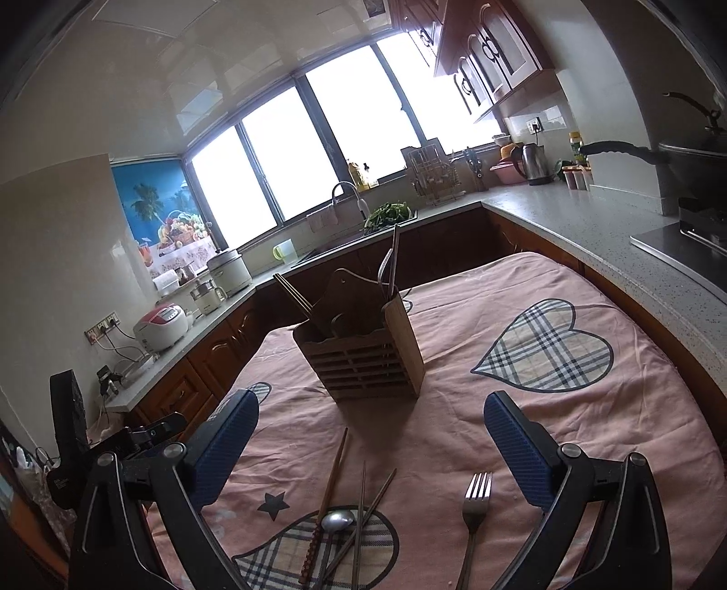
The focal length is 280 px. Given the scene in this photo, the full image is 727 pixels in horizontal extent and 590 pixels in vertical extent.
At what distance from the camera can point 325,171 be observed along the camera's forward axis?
200.9 centimetres

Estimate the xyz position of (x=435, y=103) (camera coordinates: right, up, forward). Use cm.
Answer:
(49.4, 155.7, 162.9)

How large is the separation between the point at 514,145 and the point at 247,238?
2300mm

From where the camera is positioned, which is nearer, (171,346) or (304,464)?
(304,464)

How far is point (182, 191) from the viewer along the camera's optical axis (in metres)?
1.98

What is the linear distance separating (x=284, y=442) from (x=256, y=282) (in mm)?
1615

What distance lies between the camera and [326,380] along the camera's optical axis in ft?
1.35

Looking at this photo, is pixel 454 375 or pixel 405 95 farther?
pixel 405 95

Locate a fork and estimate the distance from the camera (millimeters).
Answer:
(475, 508), 186 millimeters

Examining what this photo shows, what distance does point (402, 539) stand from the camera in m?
0.19

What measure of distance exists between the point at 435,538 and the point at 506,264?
1.914 ft

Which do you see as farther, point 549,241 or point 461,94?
point 461,94

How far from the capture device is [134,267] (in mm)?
1337

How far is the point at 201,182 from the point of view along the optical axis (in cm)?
215.5

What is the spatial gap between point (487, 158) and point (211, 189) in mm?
2386

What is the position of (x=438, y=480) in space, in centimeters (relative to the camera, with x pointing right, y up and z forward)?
(7.0, -17.1, 23.9)

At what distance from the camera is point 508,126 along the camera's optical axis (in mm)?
1535

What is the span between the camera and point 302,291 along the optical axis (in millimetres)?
1643
